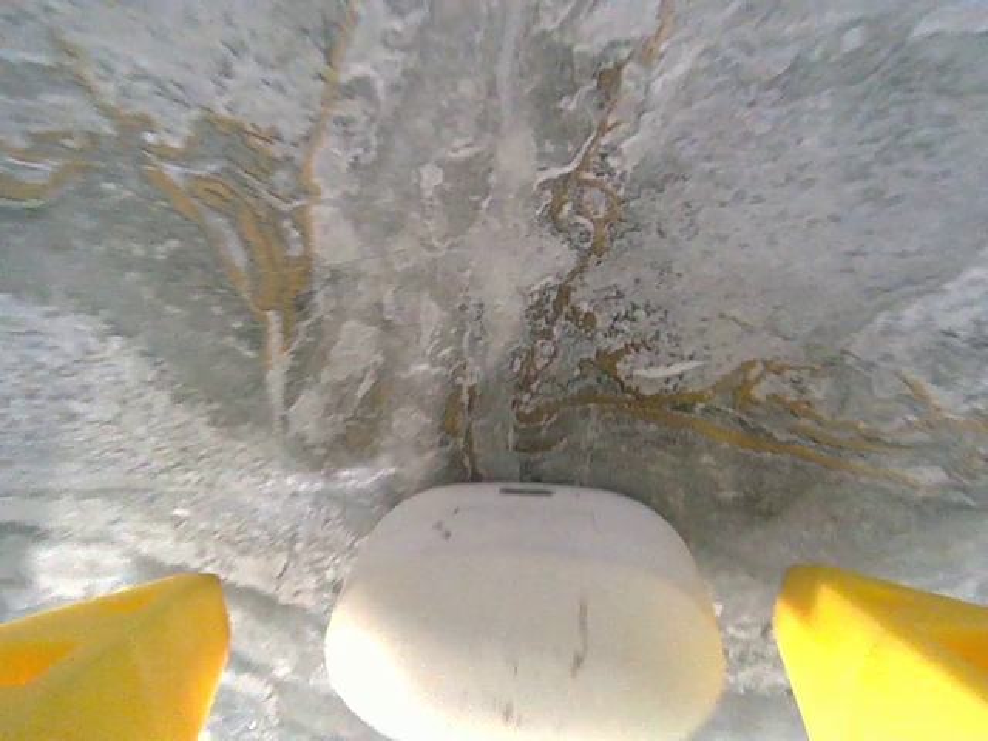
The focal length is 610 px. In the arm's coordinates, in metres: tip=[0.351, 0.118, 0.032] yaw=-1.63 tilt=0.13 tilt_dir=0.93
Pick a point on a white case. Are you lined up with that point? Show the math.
White case: at (525, 610)
Going straight down, the gripper lands at: (502, 599)
Offset right in the picture ≈ 0.004 m
Offset up in the picture ≈ 0.006 m
Picture right, in the arm's axes = (cos(yaw), sin(yaw)) = (cos(-1.63), sin(-1.63)) = (-0.059, -0.998)
Picture up, in the arm's axes = (-sin(yaw), cos(yaw)) = (0.998, -0.059)
Move = offset right × picture right + offset up × picture up = 0.004 × (-0.059, -0.998) + 0.006 × (0.998, -0.059) = (0.006, -0.004) m
New position = tip + move = (0.351, 0.118) + (0.006, -0.004) = (0.357, 0.114) m
Length of the move = √(0.006² + (-0.004)²) = 0.007 m
Lined up (within 0.02 m)? 0.007 < 0.02, so yes
